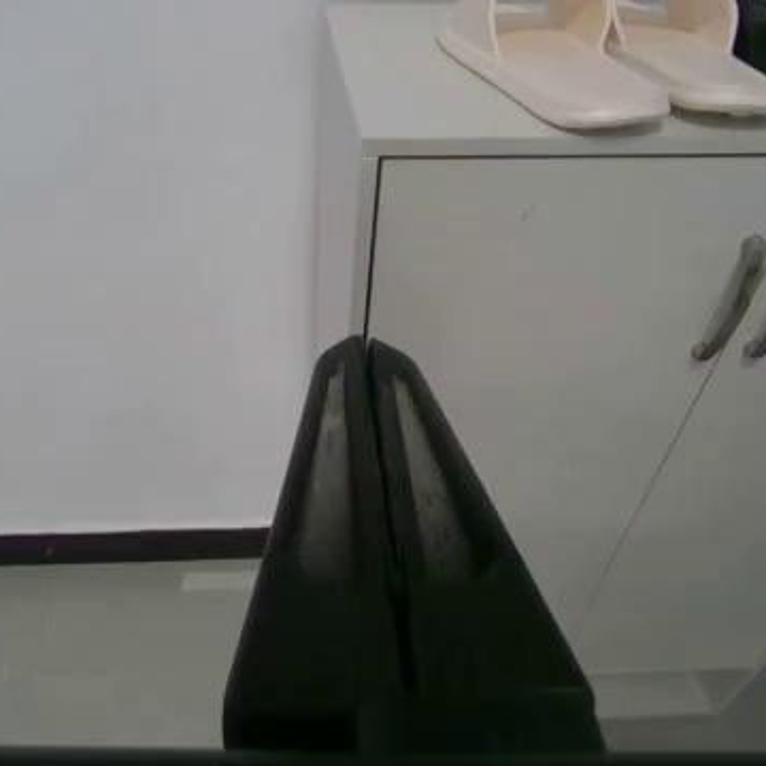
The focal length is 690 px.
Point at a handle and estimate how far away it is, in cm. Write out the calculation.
Position in the image: (747, 273)
Opposite edges: (705, 360), (762, 238)
Size in pixels = √((762 − 705)² + (360 − 238)²) = 135 px
Physical size ≈ 9.1 cm
Distance from the camera = focal length × physical size / size in pixels = 690 × 9.1 / 135 = 46.5 cm
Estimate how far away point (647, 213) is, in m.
0.415
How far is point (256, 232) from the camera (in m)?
0.734
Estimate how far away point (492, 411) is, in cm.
51.8
